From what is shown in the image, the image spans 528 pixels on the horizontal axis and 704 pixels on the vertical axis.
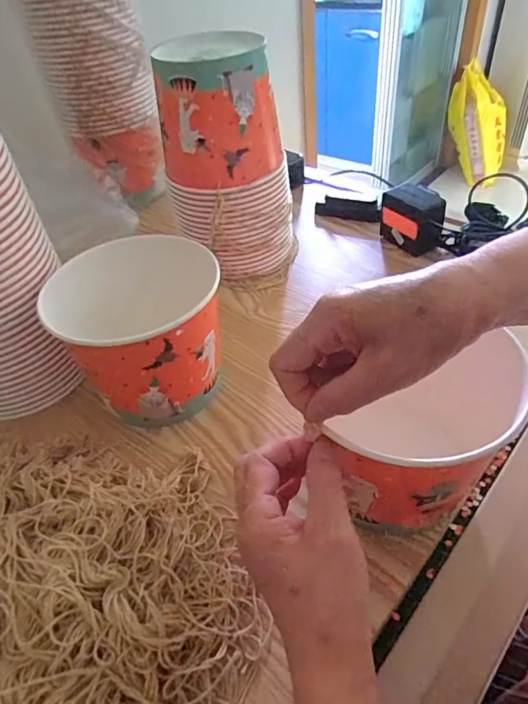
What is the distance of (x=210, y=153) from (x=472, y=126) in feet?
7.447

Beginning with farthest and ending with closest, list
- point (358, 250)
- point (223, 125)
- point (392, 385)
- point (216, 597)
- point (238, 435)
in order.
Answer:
1. point (358, 250)
2. point (223, 125)
3. point (238, 435)
4. point (216, 597)
5. point (392, 385)

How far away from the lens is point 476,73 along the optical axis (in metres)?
2.158

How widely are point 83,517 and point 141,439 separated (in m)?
0.123

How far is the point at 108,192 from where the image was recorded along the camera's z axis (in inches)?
29.62

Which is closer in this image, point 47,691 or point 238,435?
point 47,691

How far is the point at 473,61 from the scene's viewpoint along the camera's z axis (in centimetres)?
210.5

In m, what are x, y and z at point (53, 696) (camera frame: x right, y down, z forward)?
(-0.129, 0.212, 0.286)

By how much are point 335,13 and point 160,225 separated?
6.758ft

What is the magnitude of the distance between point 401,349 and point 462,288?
0.043 metres

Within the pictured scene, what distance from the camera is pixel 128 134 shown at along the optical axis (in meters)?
0.740

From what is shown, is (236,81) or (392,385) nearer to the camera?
(392,385)

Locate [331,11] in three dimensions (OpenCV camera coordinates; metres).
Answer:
(0.322, -1.632, 2.235)

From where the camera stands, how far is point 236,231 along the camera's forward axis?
58.9 centimetres

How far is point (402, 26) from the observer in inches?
72.20

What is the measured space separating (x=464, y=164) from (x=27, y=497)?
8.736 ft

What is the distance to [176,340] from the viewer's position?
396 mm

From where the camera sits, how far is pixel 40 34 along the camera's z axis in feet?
2.079

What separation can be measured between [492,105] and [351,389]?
8.571 feet

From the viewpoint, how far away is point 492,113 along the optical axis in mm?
2289

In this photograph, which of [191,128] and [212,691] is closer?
[212,691]

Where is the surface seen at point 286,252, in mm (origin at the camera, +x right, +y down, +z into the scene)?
(31, -139, 653)

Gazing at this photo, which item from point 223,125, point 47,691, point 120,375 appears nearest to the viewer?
point 47,691
